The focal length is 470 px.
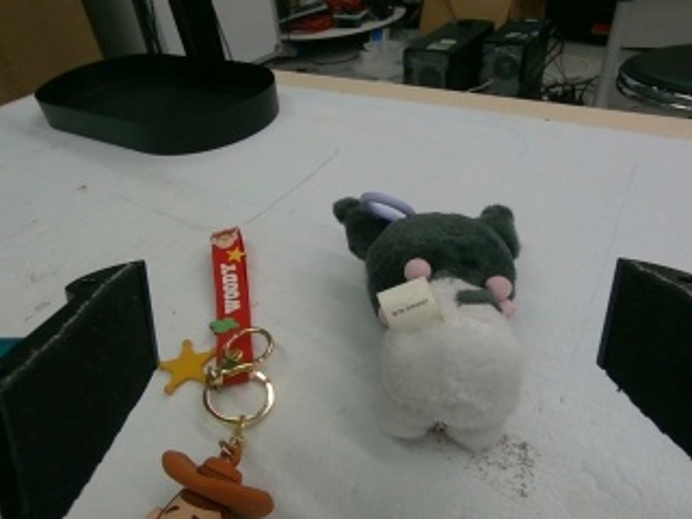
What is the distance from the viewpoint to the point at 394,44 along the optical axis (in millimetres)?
2216

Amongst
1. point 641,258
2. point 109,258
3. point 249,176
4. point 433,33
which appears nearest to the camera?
point 641,258

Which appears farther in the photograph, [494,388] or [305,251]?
[305,251]

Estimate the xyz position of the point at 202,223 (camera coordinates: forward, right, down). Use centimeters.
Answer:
(31.3, -9.7, -2.4)

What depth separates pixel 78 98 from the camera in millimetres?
545

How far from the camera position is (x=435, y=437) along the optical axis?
18.0 cm

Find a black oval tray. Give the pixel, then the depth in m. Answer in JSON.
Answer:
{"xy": [161, 102], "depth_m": 0.506}

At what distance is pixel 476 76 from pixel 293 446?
5.533 feet

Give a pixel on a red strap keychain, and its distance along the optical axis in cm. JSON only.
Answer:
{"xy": [228, 293], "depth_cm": 24.4}

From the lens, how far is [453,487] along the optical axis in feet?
0.542

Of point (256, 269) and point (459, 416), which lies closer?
point (459, 416)

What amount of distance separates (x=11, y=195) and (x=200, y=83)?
0.784 ft

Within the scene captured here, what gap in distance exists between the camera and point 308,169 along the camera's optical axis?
358mm

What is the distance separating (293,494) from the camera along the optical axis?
0.550 ft

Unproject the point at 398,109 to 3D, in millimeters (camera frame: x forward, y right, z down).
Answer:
(433, 48, -138)

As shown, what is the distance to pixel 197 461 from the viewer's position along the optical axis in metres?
0.180

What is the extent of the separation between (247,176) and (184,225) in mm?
71

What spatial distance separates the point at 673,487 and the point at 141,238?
11.73 inches

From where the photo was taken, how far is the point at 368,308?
0.237 metres
